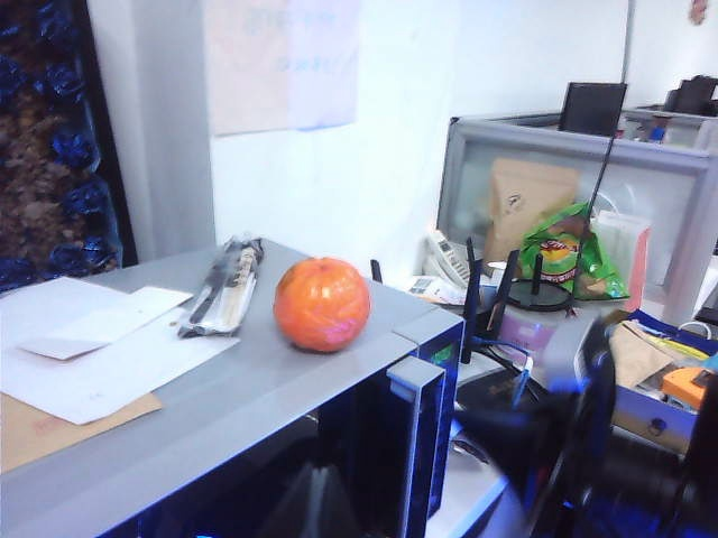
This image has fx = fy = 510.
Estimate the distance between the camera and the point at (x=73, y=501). 10 inches
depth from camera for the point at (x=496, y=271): 40 inches
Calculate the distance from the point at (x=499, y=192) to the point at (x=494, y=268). 9 inches
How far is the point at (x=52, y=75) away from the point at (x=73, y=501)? 22 inches
